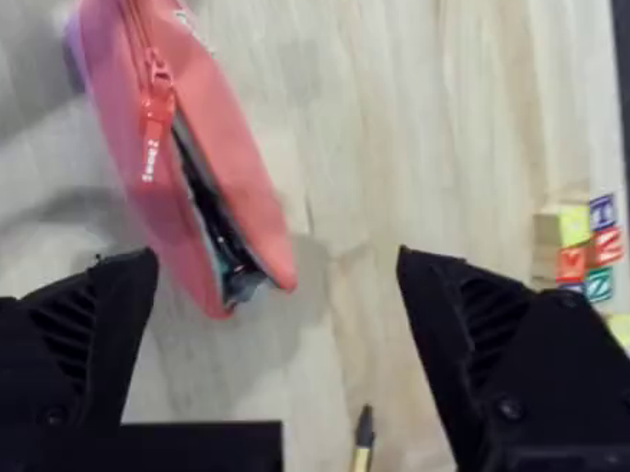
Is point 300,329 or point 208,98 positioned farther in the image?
point 300,329

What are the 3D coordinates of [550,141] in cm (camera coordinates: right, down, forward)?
(20.8, -8.4, 48.3)

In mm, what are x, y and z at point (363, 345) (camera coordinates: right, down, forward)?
(40, 90, 440)

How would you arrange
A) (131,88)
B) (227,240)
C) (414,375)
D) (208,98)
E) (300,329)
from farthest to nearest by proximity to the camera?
(414,375)
(300,329)
(227,240)
(208,98)
(131,88)

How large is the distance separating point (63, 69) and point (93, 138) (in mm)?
48

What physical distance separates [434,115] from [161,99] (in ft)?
0.78

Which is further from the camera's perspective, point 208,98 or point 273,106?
point 273,106

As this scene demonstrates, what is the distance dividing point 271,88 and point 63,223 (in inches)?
6.97

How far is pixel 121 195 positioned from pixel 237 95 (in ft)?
0.36

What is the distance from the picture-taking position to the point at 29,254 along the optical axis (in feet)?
1.12

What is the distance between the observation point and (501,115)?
462 millimetres

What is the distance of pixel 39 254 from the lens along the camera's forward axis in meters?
0.34

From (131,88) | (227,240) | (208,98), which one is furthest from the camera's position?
(227,240)

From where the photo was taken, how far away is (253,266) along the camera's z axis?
0.36 metres

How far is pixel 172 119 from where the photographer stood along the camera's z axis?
294 mm

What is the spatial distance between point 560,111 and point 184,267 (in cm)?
36.6

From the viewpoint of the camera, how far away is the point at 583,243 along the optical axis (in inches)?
18.55

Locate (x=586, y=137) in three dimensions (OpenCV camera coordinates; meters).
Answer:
(0.245, -0.090, 0.497)

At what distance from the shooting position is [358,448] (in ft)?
1.46

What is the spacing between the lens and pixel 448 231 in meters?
0.46

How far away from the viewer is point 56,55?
0.33 metres

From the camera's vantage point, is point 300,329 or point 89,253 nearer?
point 89,253

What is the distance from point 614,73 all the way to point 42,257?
510 millimetres
